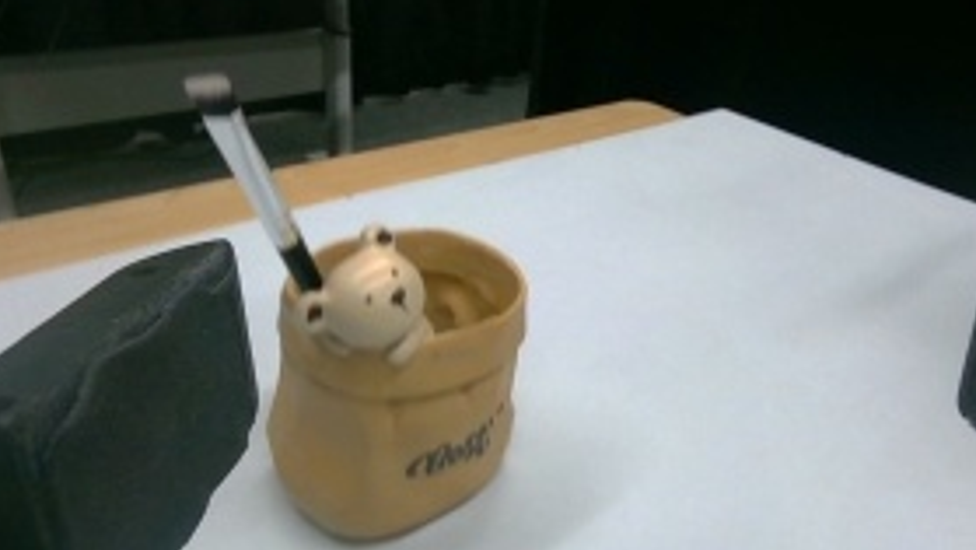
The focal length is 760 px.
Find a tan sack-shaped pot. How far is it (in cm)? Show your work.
Position in the image: (390, 432)
Edges: (280, 372), (510, 397)
Apparent size = sqrt((510 - 280)^2 + (397 - 372)^2) = 231 px
Real size ≈ 7.3 cm
Depth = focal length * real size / apparent size = 760 * 7.3 / 231 = 24.0 cm
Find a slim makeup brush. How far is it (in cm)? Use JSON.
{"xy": [236, 141], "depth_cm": 17.3}
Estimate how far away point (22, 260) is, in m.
0.39
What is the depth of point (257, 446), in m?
0.28
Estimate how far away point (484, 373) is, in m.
0.24
